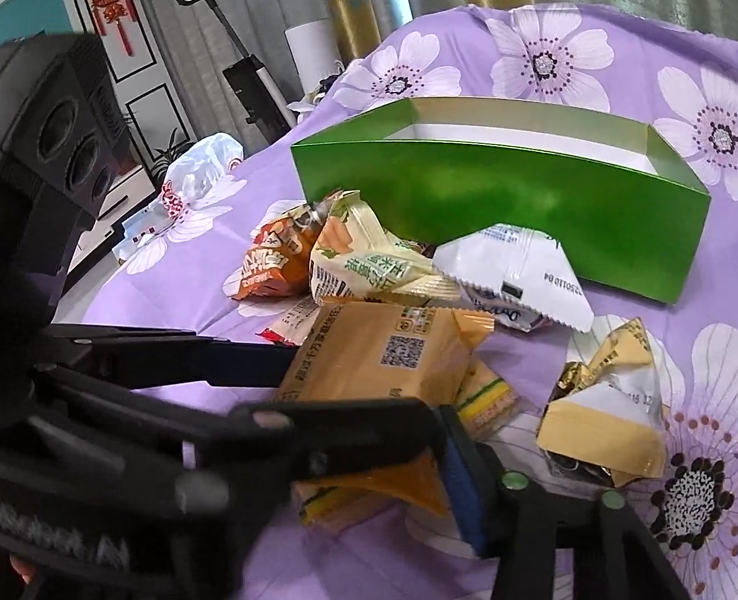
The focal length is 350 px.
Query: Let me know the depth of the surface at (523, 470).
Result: 0.120 meters
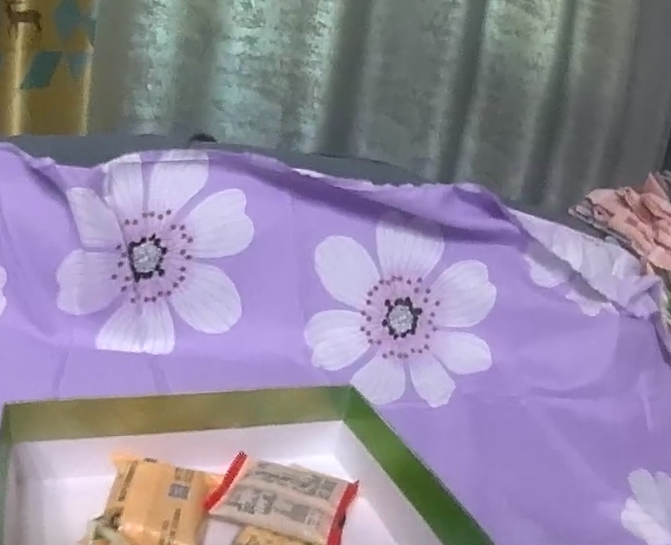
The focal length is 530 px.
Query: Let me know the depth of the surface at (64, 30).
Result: 0.804 meters
